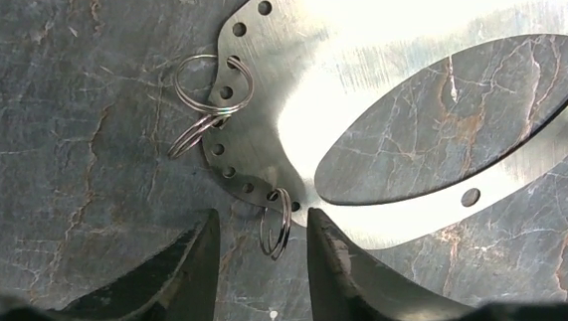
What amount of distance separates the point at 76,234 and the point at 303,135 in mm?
83

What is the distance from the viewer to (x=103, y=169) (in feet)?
0.438

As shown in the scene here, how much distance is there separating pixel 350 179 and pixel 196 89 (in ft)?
0.212

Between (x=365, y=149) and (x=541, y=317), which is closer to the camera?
(x=541, y=317)

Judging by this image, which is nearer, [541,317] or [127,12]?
[541,317]

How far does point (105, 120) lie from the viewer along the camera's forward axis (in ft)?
0.420

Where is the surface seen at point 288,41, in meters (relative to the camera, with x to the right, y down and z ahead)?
(0.001, -0.037, 0.132)

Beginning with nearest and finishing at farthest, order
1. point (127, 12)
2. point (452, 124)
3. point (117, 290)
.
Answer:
point (117, 290) < point (127, 12) < point (452, 124)

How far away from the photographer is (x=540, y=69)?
0.161 m

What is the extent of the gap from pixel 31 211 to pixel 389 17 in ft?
0.425

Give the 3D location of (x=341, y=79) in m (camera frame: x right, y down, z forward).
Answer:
(0.019, -0.027, 0.142)

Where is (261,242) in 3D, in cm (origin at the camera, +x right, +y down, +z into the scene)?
(-0.9, 3.1, 16.0)

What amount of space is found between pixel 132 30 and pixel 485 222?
0.157 metres

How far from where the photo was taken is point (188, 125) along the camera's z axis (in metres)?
0.135

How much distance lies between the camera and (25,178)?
12.8 cm

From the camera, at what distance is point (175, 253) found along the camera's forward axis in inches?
4.05

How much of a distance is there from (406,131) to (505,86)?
0.134 feet

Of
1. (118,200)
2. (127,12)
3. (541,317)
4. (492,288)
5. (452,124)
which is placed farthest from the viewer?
(492,288)

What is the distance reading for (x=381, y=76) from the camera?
0.477 feet

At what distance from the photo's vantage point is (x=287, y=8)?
0.422 feet

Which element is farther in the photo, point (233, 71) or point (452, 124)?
point (452, 124)

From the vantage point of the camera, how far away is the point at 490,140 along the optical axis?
168 millimetres
